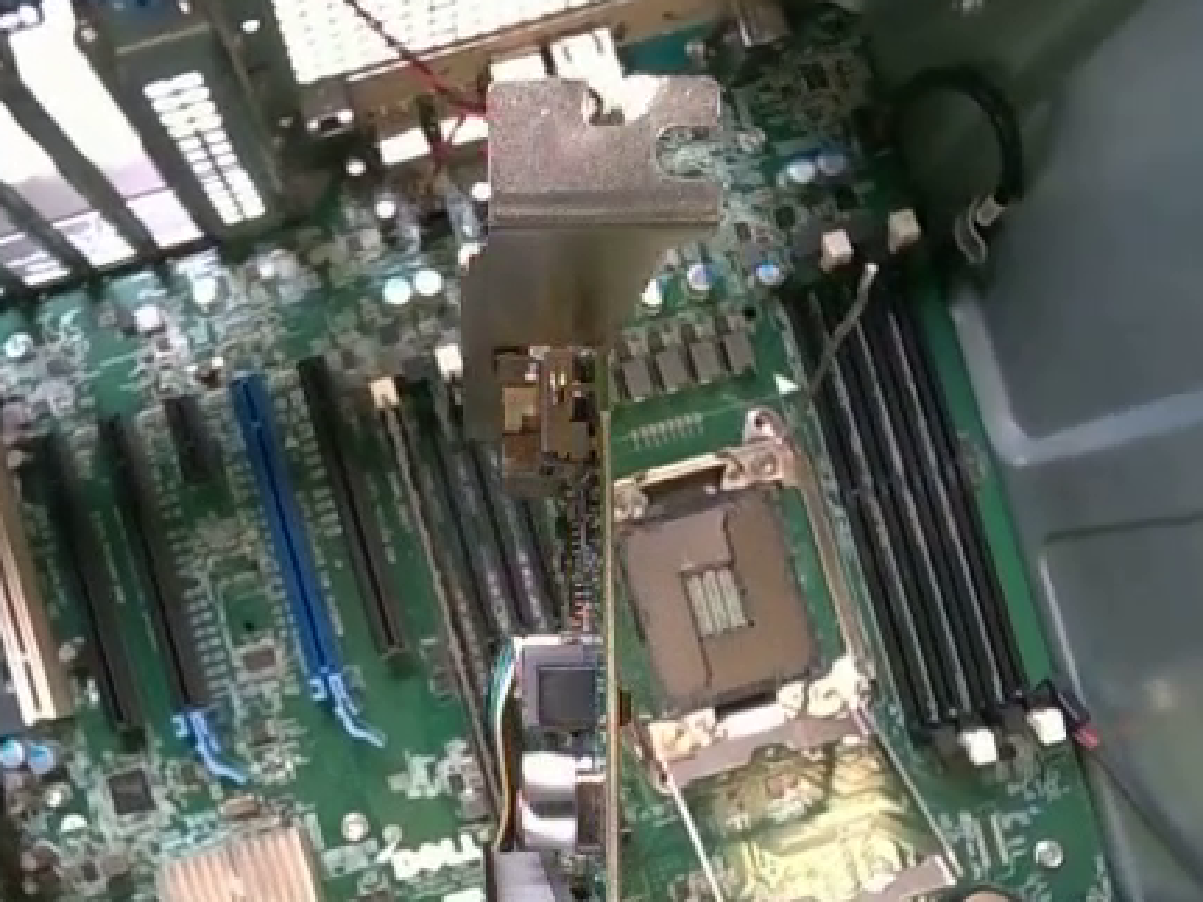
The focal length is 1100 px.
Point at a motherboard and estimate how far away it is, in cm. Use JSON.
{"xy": [227, 576], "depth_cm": 32.8}
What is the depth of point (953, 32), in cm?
28.4
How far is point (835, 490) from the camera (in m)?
0.326
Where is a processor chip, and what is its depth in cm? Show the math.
Pixel: (707, 562)
Endpoints: (689, 497), (744, 699)
Span in the image = √((744 - 689)² + (699 - 497)²) = 209 px
True span ≈ 6.1 cm
Depth = focal length × true span / span in the image = 1100 × 6.1 / 209 = 32.1 cm
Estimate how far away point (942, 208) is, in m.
0.316
